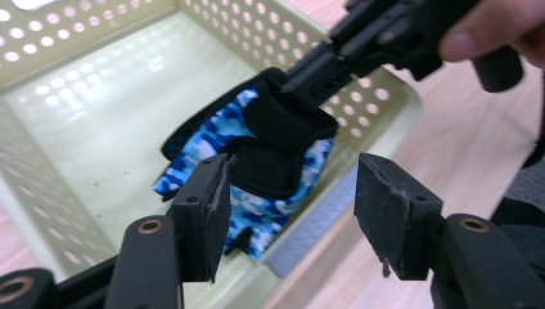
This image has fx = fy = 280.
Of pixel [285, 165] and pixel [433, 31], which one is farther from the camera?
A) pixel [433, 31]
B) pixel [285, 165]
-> B
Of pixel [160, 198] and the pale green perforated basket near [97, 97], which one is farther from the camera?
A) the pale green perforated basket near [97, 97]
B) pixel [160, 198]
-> A
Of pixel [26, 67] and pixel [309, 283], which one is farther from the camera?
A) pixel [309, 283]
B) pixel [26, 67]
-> B
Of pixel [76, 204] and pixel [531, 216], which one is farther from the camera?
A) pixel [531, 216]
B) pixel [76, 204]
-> A
